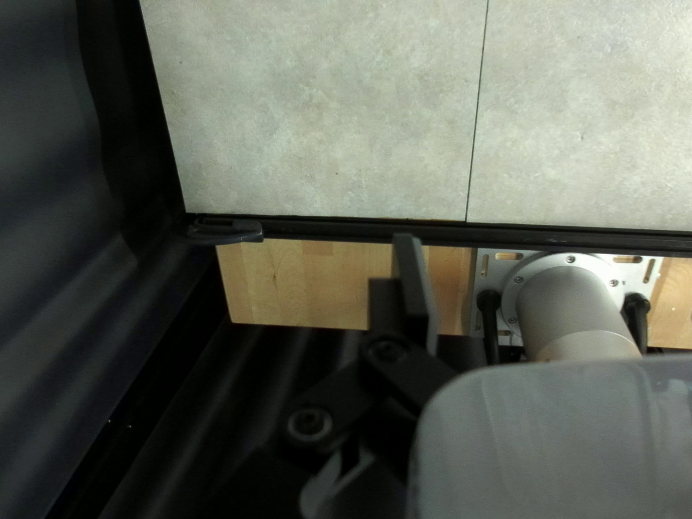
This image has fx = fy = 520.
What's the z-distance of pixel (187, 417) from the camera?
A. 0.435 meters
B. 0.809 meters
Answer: B. 0.809 meters
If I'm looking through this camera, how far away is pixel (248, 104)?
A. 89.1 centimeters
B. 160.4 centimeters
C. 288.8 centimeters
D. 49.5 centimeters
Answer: D. 49.5 centimeters
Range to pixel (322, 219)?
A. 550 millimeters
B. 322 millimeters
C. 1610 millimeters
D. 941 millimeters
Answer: A. 550 millimeters
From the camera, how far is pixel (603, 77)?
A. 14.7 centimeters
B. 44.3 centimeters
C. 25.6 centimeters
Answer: B. 44.3 centimeters
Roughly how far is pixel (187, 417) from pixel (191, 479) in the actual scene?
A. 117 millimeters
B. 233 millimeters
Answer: A. 117 millimeters
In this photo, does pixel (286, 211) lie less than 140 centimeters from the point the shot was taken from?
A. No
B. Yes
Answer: B. Yes
